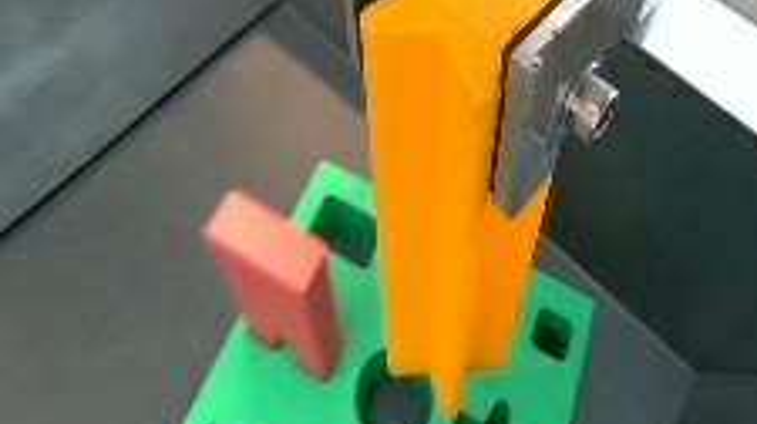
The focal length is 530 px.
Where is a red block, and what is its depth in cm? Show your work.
Location: (270, 284)
Opposite edges: (203, 233), (339, 321)
Size in pixels = sqrt((339 - 203)^2 + (321 - 233)^2) = 162 px
True size ≈ 9.0 cm
Distance = focal length * true size / size in pixels = 530 * 9.0 / 162 = 29.4 cm
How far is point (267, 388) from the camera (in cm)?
35.2
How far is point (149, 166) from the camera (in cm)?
48.1
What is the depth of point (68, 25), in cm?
46.8
